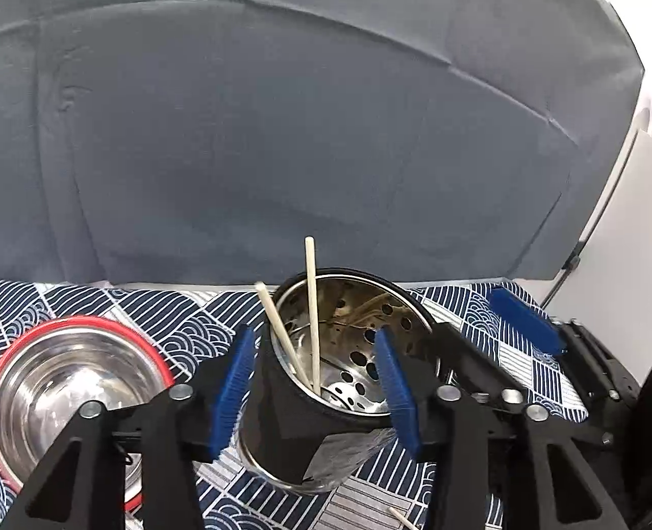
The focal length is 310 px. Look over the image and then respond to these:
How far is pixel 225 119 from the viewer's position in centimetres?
24.1

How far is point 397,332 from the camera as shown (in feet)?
0.65

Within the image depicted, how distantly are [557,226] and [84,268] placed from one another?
0.80 m

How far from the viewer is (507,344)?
1.420ft

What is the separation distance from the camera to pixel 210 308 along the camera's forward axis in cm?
34.4

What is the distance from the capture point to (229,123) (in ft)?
0.81

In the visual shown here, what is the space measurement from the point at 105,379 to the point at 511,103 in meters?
0.53

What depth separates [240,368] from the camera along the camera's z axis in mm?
99

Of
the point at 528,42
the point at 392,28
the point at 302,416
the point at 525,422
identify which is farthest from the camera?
the point at 528,42

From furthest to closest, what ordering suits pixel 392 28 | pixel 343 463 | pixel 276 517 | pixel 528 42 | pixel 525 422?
pixel 528 42 > pixel 392 28 > pixel 276 517 > pixel 343 463 > pixel 525 422

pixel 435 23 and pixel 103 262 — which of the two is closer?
pixel 435 23

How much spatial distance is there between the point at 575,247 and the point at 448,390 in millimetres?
825

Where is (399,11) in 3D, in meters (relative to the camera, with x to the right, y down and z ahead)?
(0.071, -0.229, 0.210)

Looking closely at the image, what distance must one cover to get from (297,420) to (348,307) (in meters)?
0.09

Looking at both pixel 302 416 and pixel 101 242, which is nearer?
pixel 302 416

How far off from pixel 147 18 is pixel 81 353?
0.944 feet

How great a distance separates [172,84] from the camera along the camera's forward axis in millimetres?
205

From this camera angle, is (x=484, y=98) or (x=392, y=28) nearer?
(x=392, y=28)

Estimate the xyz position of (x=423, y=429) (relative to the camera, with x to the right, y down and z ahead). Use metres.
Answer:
(0.026, 0.042, 0.070)

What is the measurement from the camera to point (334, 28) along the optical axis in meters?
0.21

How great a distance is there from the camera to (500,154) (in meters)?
0.35

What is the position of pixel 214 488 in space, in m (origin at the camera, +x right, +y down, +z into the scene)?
(-0.088, 0.184, 0.196)

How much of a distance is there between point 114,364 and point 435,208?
399 millimetres
